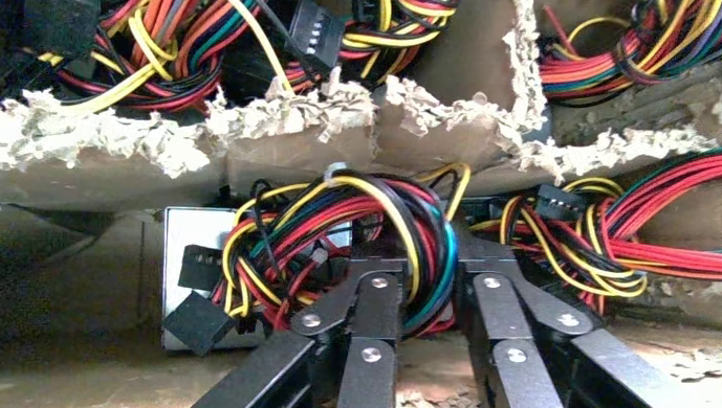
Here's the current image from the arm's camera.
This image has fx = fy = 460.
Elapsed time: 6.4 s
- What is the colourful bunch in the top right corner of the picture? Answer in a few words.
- A bundle of coloured wires
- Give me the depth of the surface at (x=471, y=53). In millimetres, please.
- It's roughly 199 mm from the lens.
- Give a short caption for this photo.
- Gripper reaching into a divided cardboard box
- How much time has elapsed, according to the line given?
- The elapsed time is 6.4 s.
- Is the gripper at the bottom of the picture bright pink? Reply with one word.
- No
